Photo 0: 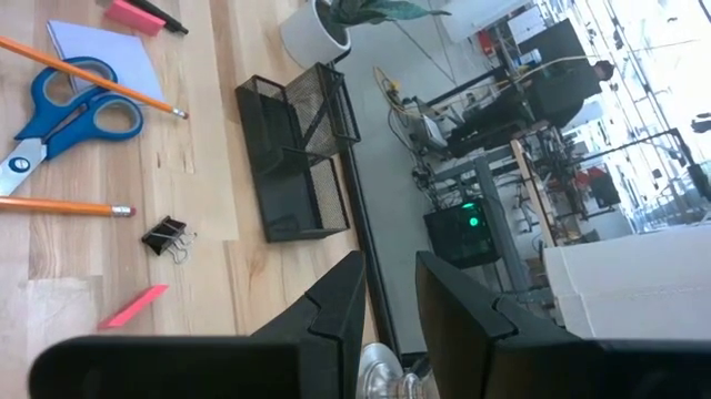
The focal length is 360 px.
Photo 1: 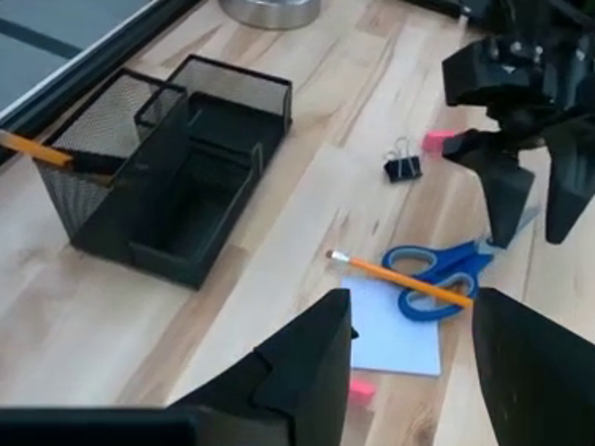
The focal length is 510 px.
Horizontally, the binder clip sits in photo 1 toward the right.
